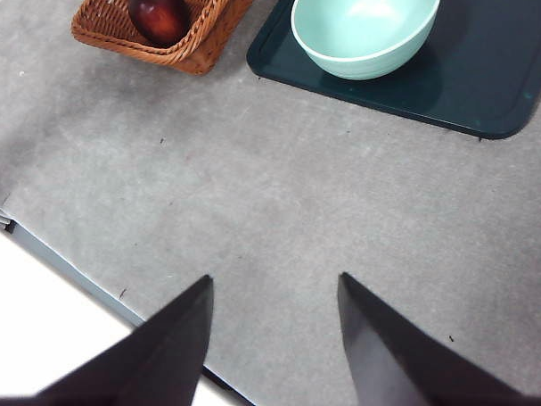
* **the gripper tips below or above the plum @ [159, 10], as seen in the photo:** below
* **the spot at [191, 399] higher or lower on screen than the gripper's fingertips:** lower
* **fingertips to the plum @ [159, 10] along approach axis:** 35.8 cm
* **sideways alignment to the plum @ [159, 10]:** 12.0 cm to the left
